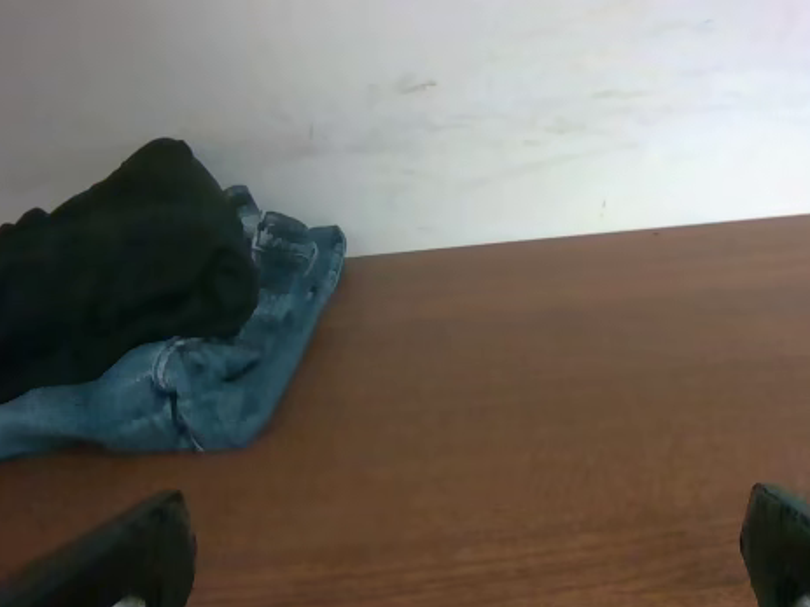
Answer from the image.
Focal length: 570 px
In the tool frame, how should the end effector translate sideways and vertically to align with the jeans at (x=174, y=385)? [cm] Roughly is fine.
18 centimetres to the left, then 11 centimetres down.
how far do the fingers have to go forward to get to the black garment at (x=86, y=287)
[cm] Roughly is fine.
28 centimetres.
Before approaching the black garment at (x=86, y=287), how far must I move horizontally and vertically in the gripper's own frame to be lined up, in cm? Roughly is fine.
26 centimetres to the left, then 8 centimetres down.
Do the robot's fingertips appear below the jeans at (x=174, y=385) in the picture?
Yes.
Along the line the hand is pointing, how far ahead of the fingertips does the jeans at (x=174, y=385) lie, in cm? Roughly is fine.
21 centimetres.
